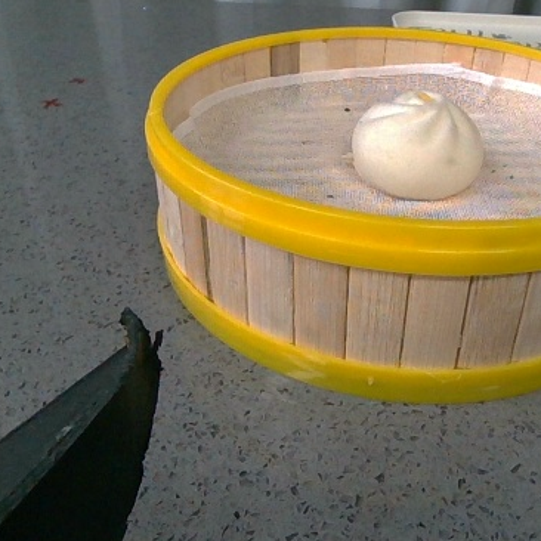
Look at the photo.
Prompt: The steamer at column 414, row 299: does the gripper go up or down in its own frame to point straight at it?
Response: down

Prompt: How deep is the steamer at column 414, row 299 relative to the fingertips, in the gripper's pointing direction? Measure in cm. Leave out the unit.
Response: 6

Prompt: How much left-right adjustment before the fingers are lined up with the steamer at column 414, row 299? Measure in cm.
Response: 1 to the right

